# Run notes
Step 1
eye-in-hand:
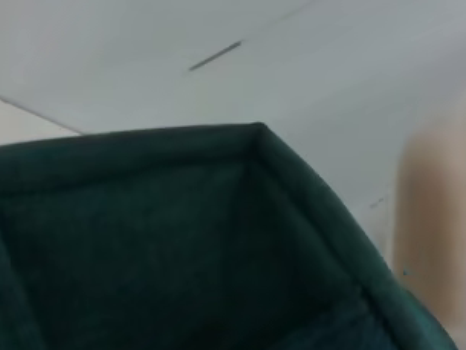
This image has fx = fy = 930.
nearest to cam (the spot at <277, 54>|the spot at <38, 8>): The spot at <38, 8>
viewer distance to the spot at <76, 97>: 0.652 m
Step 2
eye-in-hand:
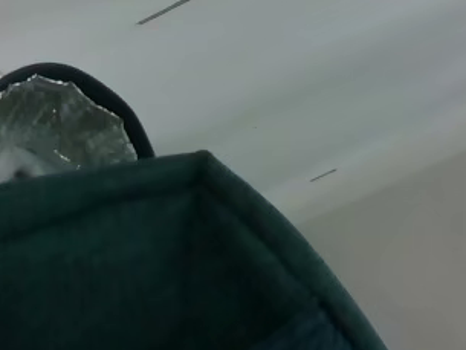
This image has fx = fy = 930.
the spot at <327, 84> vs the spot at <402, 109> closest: The spot at <327, 84>
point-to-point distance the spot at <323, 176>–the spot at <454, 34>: 0.427 m
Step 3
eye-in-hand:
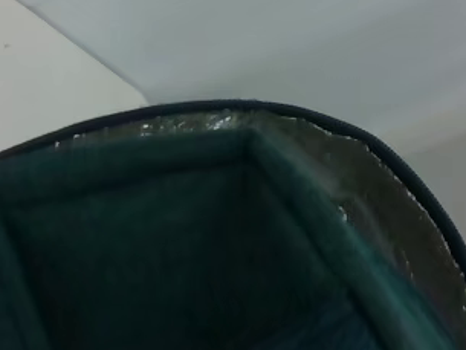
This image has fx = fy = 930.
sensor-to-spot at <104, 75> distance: 0.774 m
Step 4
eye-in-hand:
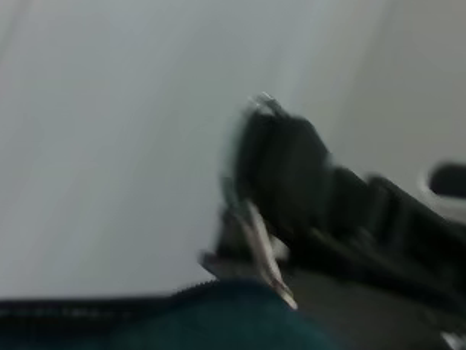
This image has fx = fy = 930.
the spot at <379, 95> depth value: 1.515 m
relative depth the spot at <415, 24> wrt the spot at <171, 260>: 0.452 m
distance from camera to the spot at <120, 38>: 0.745 m
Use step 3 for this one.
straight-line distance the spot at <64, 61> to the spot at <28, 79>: 0.092 m
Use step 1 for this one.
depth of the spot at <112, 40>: 0.592 m
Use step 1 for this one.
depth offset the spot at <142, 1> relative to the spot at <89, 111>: -0.124 m
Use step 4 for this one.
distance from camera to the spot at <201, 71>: 0.922 m
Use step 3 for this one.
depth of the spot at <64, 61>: 0.685 m
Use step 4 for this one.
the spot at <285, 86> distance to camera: 1.193 m
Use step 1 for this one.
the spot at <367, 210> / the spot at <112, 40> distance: 0.776 m
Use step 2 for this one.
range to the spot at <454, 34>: 0.935 m
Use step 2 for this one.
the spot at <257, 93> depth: 0.897 m
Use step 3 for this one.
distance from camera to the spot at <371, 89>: 1.076 m
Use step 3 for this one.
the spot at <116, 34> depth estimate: 0.724 m
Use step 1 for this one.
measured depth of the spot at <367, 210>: 1.309 m
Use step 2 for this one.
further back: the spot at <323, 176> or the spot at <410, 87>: The spot at <323, 176>
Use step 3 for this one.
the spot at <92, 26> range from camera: 0.696 m
